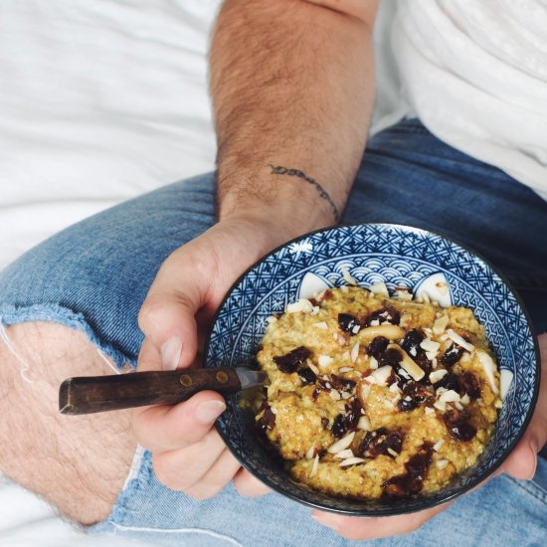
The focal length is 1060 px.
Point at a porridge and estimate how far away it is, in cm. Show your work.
Location: (376, 393)
Edges: (269, 385), (499, 403)
Span in pixels = sqrt((499 - 269)^2 + (403 - 385)^2) = 231 px
Physical span ≈ 11.3 cm
Depth = focal length * physical span / span in pixels = 1060 * 11.3 / 231 = 51.9 cm
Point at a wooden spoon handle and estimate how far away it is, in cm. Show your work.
Location: (142, 388)
Edges: (59, 398), (238, 378)
Span in pixels = sqrt((238 - 59)^2 + (398 - 378)^2) = 180 px
Physical span ≈ 7.9 cm
Depth = focal length * physical span / span in pixels = 1060 * 7.9 / 180 = 46.5 cm
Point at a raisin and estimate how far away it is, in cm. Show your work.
Location: (410, 474)
Edges: (391, 496), (432, 447)
Span in pixels = sqrt((432 - 391)^2 + (496 - 447)^2) = 64 px
Physical span ≈ 3.0 cm
Depth = focal length * physical span / span in pixels = 1060 * 3.0 / 64 = 49.7 cm
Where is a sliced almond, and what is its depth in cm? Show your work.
Location: (382, 332)
Edges: (360, 332), (404, 332)
Span in pixels = 404 - 360 = 44 px
Physical span ≈ 2.2 cm
Depth = focal length * physical span / span in pixels = 1060 * 2.2 / 44 = 53.0 cm
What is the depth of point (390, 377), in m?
0.519
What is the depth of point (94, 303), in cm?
61.4
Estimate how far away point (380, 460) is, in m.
0.503
